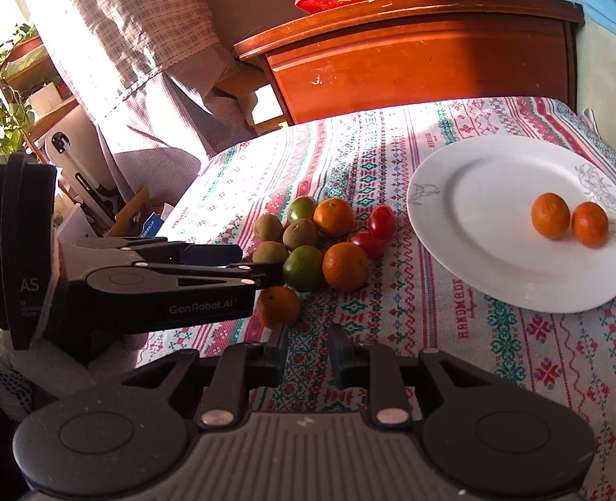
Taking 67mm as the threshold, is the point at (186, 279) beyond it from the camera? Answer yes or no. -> yes
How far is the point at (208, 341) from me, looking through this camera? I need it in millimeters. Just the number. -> 210
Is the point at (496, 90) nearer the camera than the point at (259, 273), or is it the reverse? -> point at (259, 273)
